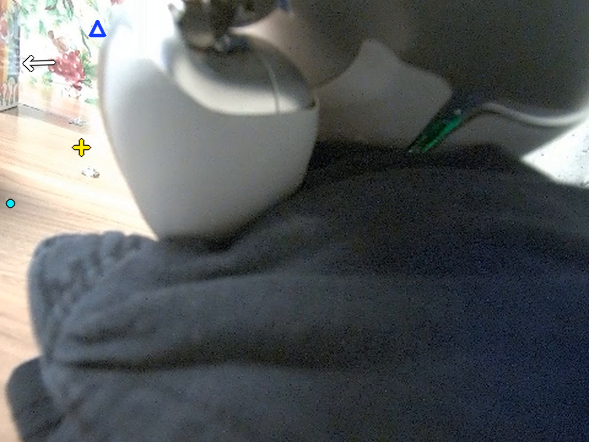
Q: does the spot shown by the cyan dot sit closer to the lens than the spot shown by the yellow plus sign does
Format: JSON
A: {"estimate": true}
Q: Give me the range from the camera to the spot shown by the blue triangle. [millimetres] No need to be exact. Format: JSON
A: {"estimate_mm": 591}
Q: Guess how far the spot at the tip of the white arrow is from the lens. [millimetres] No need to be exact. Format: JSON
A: {"estimate_mm": 592}
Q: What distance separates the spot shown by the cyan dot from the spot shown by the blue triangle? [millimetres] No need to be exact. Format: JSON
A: {"estimate_mm": 647}
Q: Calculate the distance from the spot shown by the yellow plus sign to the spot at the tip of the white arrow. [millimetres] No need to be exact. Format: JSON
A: {"estimate_mm": 542}
